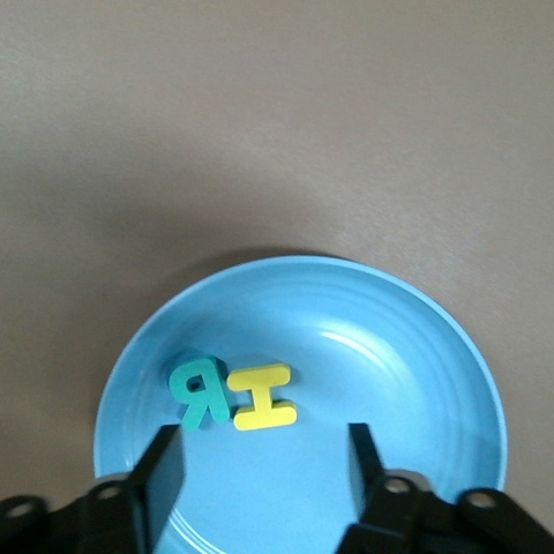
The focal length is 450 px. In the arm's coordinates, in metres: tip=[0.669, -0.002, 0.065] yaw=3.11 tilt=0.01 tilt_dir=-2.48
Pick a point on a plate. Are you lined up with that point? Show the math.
Plate: at (384, 346)
Where the gripper would land: (271, 386)
Offset right in the picture: about 0.056 m
Offset up in the picture: about 0.019 m
Picture right, in the arm's axes = (cos(yaw), sin(yaw)) = (cos(3.11), sin(3.11)) = (-1.000, 0.032)
Picture up, in the arm's axes = (-sin(yaw), cos(yaw)) = (-0.032, -1.000)
Move = offset right * picture right + offset up * picture up = 0.056 * (-1.000, 0.032) + 0.019 * (-0.032, -1.000) = (-0.057, -0.017) m
Goal = tip + move = (0.669, -0.002) + (-0.057, -0.017) = (0.612, -0.019) m
Distance to move = sqrt((-0.057)^2 + (-0.017)^2) = 0.059 m
Lined up (within 0.02 m)? 0.059 >= 0.02, so no
